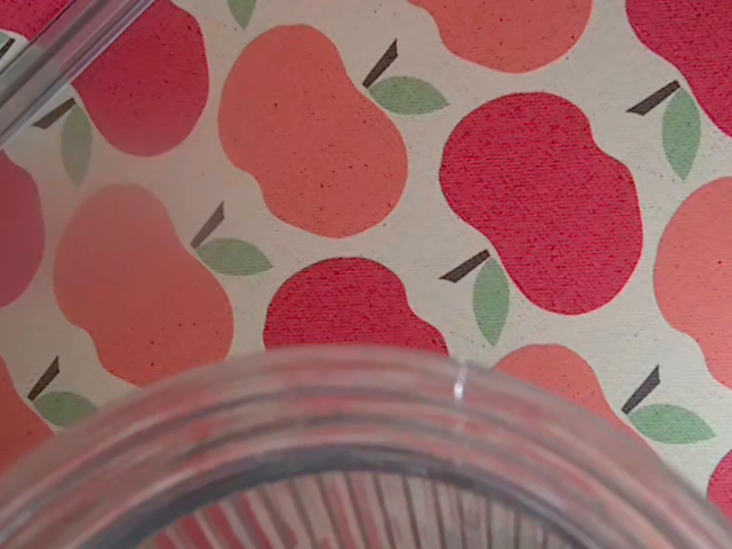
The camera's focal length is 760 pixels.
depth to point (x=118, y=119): 68.9 centimeters
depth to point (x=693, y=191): 63.0 centimeters
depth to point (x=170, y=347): 68.2 centimeters
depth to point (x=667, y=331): 63.3 centimeters
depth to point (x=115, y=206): 68.8 centimeters
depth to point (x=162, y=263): 68.3 centimeters
